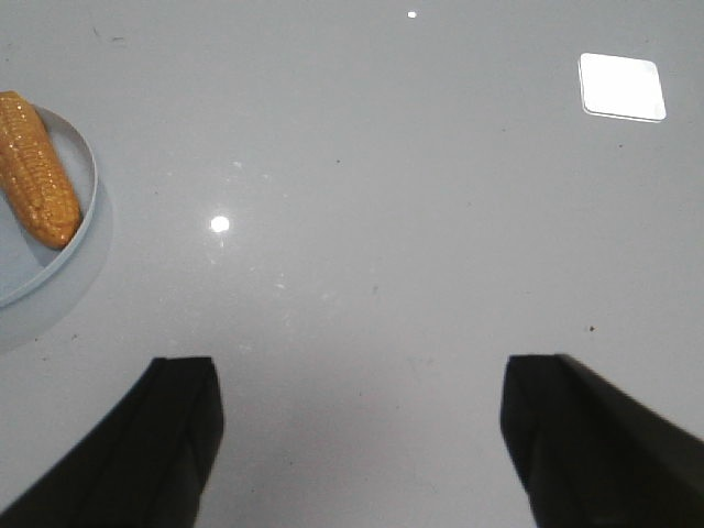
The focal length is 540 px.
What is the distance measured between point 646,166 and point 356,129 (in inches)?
9.50

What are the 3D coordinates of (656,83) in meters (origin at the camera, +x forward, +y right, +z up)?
(0.501, 0.282, 0.154)

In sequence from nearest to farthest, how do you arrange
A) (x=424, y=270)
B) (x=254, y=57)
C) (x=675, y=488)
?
1. (x=675, y=488)
2. (x=424, y=270)
3. (x=254, y=57)

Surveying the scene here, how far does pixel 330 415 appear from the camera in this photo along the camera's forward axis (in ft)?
1.119

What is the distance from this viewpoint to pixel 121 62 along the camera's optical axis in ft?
1.572

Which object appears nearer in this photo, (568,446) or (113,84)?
(568,446)

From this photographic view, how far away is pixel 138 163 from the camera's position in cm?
42.7

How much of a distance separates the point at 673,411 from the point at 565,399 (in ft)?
1.052

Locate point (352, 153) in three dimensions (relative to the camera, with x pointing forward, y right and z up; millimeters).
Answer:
(442, 3, 80)

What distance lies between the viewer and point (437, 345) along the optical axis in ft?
1.203

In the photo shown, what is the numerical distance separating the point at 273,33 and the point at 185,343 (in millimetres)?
305

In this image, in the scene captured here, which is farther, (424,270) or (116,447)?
(424,270)

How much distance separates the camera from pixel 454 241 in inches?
16.01

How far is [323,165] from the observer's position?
0.435m

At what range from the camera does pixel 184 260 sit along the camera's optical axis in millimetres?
388

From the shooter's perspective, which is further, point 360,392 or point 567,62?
point 567,62

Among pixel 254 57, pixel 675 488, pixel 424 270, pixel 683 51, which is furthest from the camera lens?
pixel 683 51

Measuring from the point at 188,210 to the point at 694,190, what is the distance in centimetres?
40.2

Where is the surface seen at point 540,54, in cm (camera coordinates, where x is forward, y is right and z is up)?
(51.2, 18.0, 18.5)

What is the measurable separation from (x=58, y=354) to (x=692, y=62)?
593mm

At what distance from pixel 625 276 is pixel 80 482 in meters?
0.403

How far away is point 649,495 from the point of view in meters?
0.075

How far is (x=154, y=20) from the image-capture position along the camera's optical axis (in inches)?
19.97
